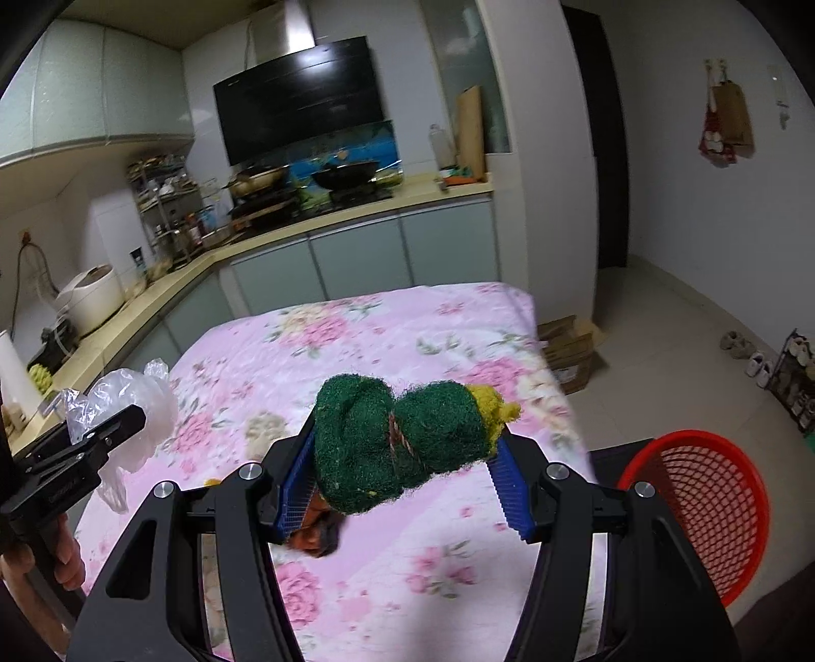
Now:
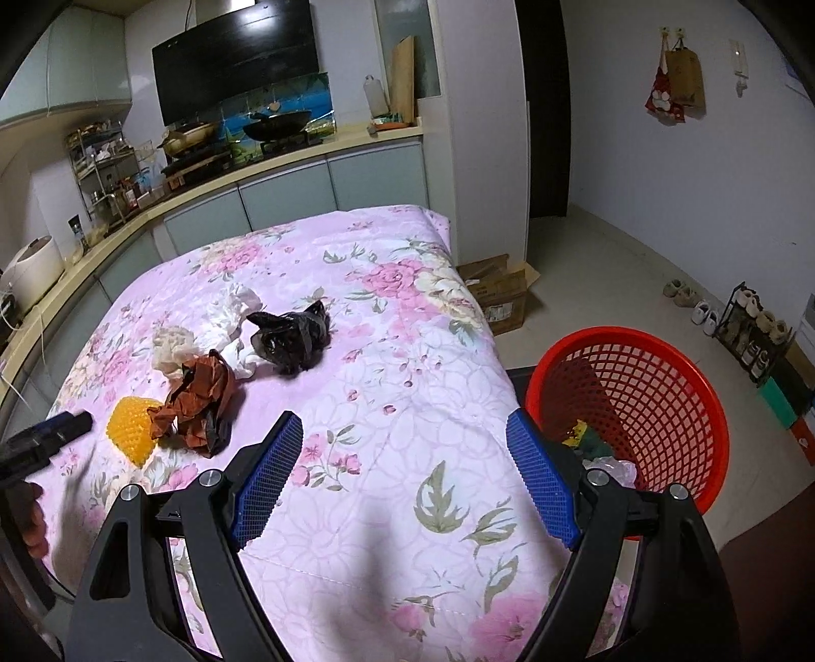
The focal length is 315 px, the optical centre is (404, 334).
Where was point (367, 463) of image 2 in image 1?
[482, 574]
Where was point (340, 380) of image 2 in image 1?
[450, 494]
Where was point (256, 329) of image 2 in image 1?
hidden
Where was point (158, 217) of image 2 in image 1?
[224, 259]
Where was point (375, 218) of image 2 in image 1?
[464, 299]
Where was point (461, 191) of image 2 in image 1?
[533, 253]
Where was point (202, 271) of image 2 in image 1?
[283, 340]
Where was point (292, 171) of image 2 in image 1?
[363, 225]
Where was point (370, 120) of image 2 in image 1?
[436, 172]
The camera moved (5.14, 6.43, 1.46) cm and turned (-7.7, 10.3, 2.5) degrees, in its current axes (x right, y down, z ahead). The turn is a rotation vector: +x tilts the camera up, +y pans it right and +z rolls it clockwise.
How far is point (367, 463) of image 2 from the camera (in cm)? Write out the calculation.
Match in image 1: (482, 574)
Lens distortion: too large to triangulate
Depth by eye ≈ 18.5 cm
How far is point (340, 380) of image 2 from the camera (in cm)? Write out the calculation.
Match in image 1: (450, 494)
Lens distortion: too large to triangulate
Depth by eye ≈ 24.1 cm
